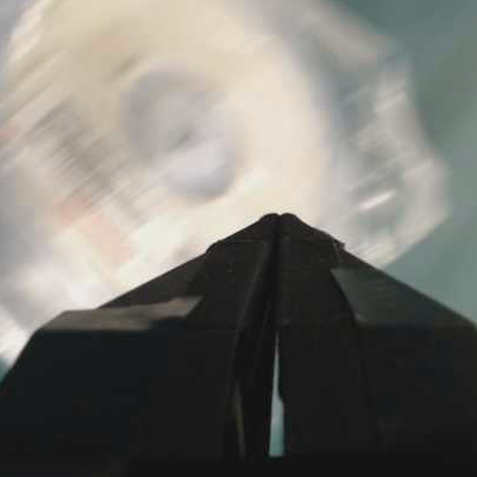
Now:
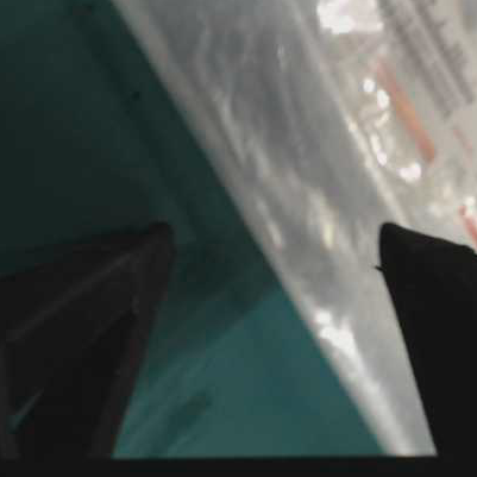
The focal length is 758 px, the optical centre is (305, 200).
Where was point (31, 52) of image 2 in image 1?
out of view
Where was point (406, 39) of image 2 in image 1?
[95, 178]
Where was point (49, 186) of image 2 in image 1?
out of view
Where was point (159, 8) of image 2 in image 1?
out of view
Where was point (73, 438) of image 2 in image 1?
out of view
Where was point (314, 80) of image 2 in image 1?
[22, 215]
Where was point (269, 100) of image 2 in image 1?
out of view
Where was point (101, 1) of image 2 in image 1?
out of view
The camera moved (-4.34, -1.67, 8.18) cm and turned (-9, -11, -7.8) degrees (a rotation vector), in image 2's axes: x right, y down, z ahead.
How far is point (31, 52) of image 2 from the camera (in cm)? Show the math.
Match in image 1: out of view, so can't triangulate
Depth by eye ≈ 14.4 cm
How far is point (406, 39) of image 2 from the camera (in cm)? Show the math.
Match in image 1: (95, 178)
Lens distortion: small
With the camera's turn undone = (95, 178) rotated by (9, 11, 7.8) degrees = (256, 42)
Shift in x = 256 − 406 = -150 px
Pixels from centre = 256 − 305 = -49 px
Depth = (focal length × move right − pixels from centre × move ahead) ÷ shift = (758 × (-4.34) − (-49) × 8.18) ÷ (-150) = (-3289.72 − (-400.82)) ÷ (-150) = -2888.9 ÷ (-150) = 19.3 cm
